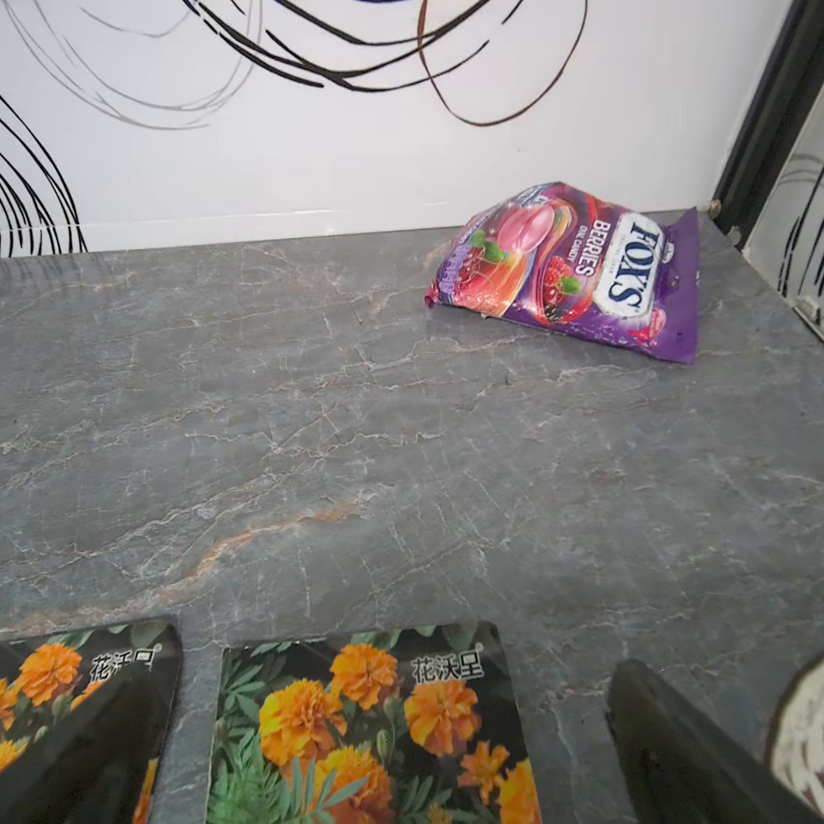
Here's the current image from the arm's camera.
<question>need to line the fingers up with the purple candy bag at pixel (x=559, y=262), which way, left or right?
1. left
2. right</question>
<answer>2</answer>
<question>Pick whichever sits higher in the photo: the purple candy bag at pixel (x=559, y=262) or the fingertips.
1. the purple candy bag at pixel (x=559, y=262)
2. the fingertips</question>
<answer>1</answer>
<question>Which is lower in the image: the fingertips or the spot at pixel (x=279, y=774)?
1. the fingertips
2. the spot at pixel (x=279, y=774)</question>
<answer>2</answer>
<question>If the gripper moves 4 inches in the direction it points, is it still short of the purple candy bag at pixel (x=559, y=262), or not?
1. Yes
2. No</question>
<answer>1</answer>
